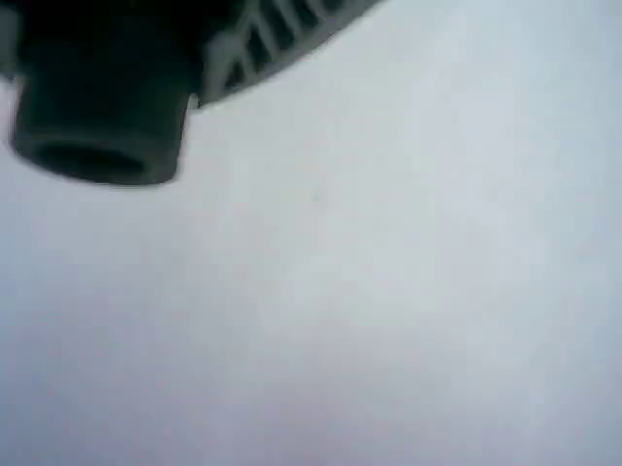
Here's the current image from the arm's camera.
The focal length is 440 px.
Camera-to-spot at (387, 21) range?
About 0.171 m
